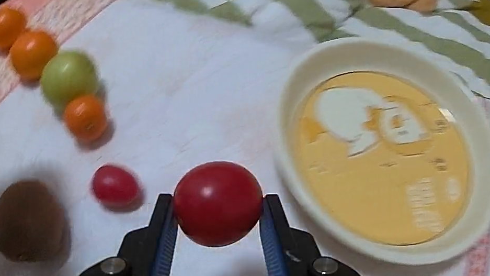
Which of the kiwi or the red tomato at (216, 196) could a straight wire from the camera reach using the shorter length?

the red tomato

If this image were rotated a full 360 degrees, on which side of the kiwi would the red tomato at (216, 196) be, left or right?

right

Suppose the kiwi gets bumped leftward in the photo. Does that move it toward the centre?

no

